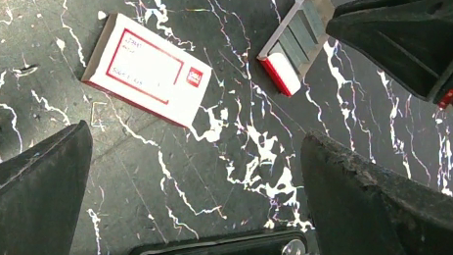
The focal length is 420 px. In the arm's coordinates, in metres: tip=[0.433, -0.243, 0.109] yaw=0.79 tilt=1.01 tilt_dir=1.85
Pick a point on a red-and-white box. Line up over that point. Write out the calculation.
Red-and-white box: at (141, 69)
Going straight down, the gripper lands at: (86, 111)
Gap right in the image ≈ 0.026 m
Gap up in the image ≈ 0.022 m
Image right, in the arm's axes = (cos(yaw), sin(yaw)) = (cos(0.79), sin(0.79)) = (0.704, 0.710)
Image up, in the arm's axes = (-sin(yaw), cos(yaw)) = (-0.710, 0.704)
Move = gap right × image right + gap up × image up = 0.026 × (0.704, 0.710) + 0.022 × (-0.710, 0.704) = (0.003, 0.034) m
New position = tip + move = (0.433, -0.243) + (0.003, 0.034) = (0.436, -0.209) m
Length of the move = √(0.003² + 0.034²) = 0.034 m
Lined up before the move (within 0.02 m)? 0.034 ≥ 0.02, so no
